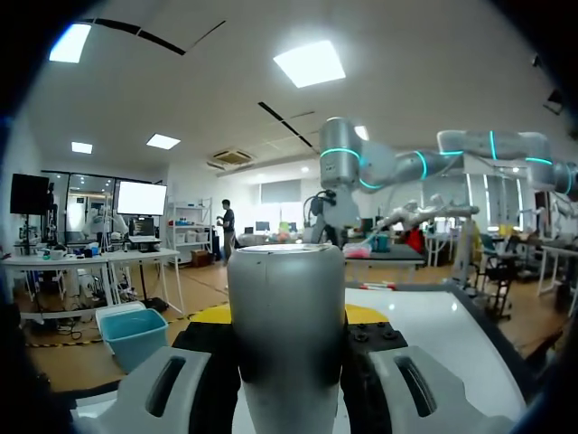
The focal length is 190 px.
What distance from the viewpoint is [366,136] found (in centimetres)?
309.7

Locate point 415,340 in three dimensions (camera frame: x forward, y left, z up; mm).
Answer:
(304, -275, -262)

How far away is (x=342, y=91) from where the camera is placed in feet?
6.278

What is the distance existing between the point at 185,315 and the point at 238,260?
2.283m

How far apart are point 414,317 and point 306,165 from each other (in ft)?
14.824

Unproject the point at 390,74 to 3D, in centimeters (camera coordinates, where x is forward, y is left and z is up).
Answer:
(142.5, -107.5, 165.0)

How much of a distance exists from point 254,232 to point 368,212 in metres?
3.276

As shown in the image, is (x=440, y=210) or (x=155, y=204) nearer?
(x=440, y=210)

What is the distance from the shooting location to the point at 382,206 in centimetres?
438.3

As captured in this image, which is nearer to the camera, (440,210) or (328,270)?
(328,270)

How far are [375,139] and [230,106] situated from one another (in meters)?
2.631

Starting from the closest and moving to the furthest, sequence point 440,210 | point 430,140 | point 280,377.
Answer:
1. point 280,377
2. point 440,210
3. point 430,140

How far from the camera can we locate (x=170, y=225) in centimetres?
390.3

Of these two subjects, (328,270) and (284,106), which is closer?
(328,270)

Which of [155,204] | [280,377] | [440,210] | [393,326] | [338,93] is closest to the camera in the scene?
[280,377]

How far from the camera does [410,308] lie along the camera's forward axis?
47.1cm

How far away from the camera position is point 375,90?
179.3 centimetres

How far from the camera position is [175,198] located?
414.9 cm

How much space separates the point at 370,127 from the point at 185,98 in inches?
113.49

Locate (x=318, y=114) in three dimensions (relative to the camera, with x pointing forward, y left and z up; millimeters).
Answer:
(2504, -371, 1627)

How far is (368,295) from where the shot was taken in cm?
63.1

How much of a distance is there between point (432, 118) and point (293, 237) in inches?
112.90

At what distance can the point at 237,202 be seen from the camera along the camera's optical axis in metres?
5.699
